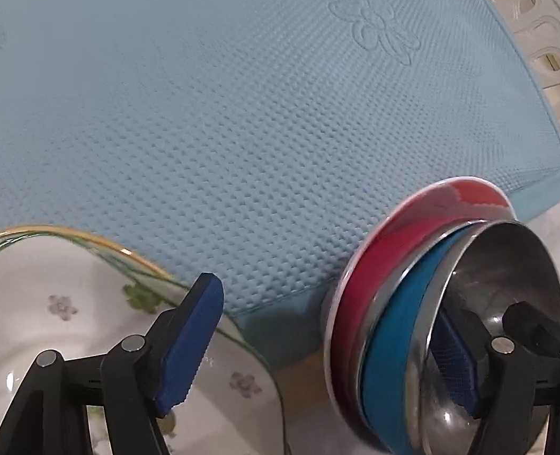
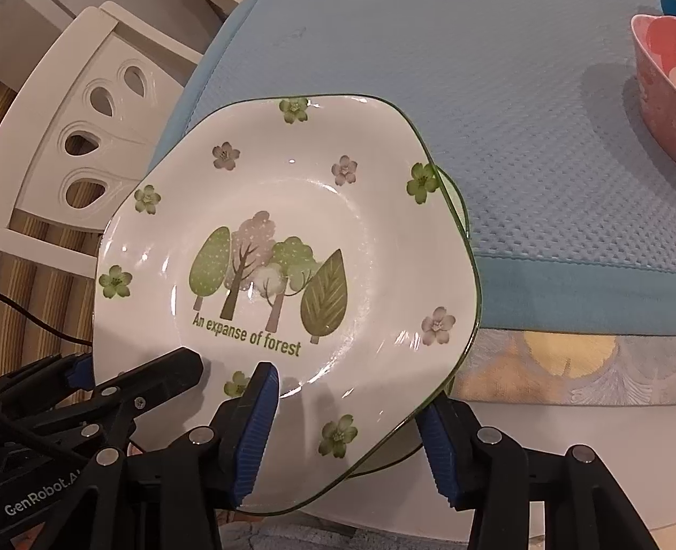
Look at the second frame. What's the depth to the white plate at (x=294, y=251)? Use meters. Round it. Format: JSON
{"answer_m": 0.14}
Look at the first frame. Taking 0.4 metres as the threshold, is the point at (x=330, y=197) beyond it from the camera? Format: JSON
{"answer": false}
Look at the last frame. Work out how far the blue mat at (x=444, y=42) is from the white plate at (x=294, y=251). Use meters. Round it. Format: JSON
{"answer_m": 0.20}
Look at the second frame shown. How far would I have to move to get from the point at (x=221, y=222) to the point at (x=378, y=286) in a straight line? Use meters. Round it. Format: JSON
{"answer_m": 0.09}
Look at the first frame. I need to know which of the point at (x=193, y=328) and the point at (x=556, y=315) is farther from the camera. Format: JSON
{"answer": "point at (x=556, y=315)"}
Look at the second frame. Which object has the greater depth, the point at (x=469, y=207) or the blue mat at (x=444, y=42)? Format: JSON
{"answer": "blue mat at (x=444, y=42)"}
